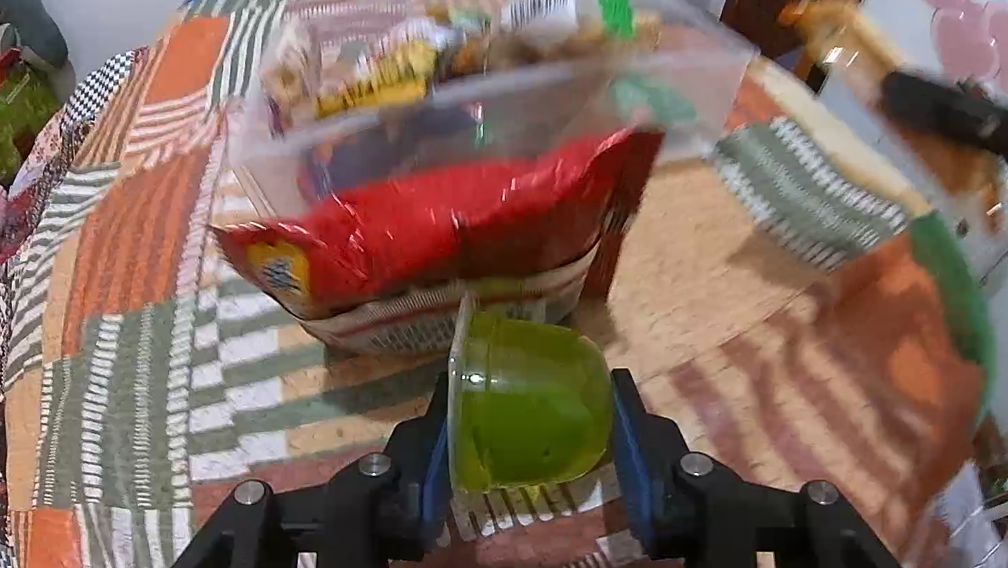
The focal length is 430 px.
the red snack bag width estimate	2.9 cm
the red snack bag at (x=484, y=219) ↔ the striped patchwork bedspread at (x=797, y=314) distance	14.5 cm
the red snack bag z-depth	10.3 cm
